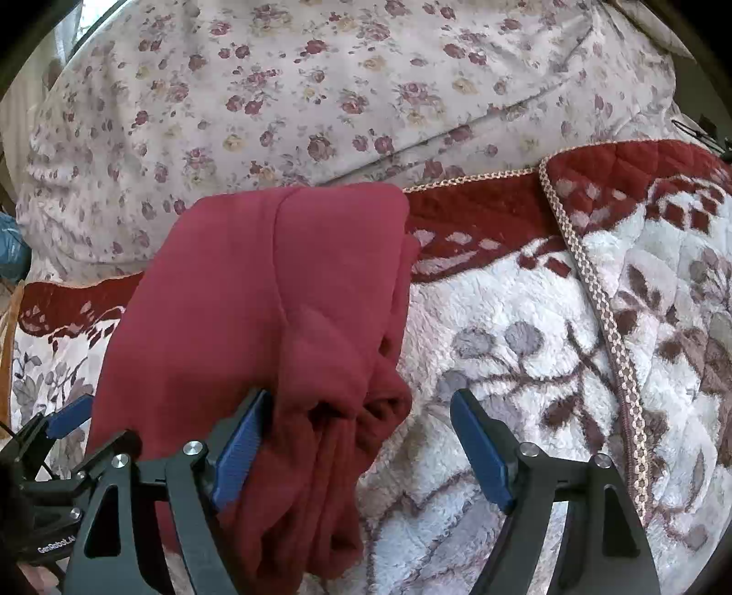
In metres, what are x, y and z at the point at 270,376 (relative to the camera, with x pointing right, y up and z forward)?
(-0.039, -0.027, 0.114)

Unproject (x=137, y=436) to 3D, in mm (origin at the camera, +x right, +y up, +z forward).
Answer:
(-132, -72, 114)

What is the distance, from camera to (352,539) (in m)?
0.094

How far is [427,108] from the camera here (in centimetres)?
22.7

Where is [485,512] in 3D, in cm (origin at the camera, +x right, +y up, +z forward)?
(5.6, -9.0, 9.5)

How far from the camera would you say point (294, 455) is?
94 millimetres

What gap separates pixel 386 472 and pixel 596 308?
0.176m

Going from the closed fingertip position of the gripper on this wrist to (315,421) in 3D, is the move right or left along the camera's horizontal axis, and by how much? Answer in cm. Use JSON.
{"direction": "left", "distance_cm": 1.9}

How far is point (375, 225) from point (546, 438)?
0.145 meters

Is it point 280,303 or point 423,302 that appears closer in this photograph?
point 280,303

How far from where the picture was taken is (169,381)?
0.120m

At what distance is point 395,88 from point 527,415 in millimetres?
310

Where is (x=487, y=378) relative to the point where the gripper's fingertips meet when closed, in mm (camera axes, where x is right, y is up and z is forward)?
(67, 2, 9)

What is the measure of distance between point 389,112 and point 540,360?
26.4 cm

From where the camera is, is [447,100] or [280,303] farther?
[447,100]

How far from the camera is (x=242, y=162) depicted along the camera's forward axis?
0.265 m

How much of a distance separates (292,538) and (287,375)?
68mm

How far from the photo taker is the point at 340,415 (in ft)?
0.347

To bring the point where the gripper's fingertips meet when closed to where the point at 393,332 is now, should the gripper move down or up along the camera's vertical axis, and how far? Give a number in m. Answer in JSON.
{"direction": "up", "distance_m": 0.027}

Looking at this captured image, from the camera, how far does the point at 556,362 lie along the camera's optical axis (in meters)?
0.136

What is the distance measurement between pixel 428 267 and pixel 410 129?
0.158 m

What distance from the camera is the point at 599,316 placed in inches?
5.63

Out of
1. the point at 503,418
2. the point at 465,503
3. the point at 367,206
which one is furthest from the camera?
the point at 367,206

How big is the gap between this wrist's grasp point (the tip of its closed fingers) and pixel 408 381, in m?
0.032

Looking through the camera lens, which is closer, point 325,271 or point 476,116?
point 325,271

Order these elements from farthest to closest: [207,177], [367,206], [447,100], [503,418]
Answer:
[207,177]
[447,100]
[367,206]
[503,418]

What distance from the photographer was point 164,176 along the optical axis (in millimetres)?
270
